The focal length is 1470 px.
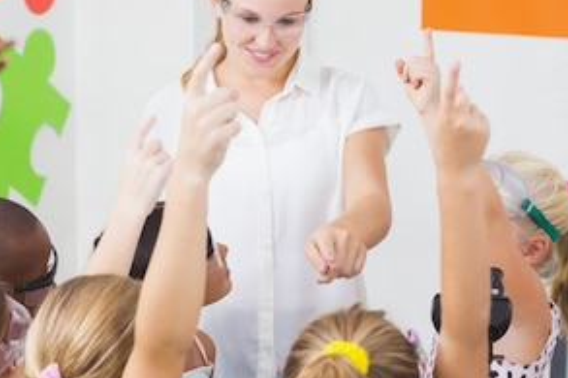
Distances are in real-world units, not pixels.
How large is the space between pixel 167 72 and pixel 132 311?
2881mm

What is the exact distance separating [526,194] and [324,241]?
24.2 inches

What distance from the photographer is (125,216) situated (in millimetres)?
1846

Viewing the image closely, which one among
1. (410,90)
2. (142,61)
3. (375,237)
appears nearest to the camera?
(410,90)

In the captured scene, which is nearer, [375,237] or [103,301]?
[103,301]

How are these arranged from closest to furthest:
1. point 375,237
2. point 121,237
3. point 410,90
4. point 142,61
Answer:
point 410,90
point 121,237
point 375,237
point 142,61

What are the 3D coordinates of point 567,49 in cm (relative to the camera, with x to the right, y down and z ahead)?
(86, -42, 446)

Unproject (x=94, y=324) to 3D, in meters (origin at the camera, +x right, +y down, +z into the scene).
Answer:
(-0.21, 0.15, 1.60)

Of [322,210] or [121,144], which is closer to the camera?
[322,210]

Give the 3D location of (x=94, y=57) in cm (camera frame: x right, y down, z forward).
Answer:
(-59, -41, 458)

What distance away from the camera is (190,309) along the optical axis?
151 centimetres

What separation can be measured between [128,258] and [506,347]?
0.79m

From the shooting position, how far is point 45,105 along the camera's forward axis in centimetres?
445

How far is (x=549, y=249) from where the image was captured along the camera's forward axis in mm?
2607

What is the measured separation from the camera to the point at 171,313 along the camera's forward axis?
1507 mm

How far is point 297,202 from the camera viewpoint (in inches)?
97.1

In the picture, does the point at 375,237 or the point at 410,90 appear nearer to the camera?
the point at 410,90

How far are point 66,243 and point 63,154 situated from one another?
284 millimetres

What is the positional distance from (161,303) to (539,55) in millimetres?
3173

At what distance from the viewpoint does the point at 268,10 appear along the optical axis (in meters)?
2.33

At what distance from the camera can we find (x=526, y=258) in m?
2.48

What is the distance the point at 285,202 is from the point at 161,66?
208cm

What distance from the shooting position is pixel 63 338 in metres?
1.61
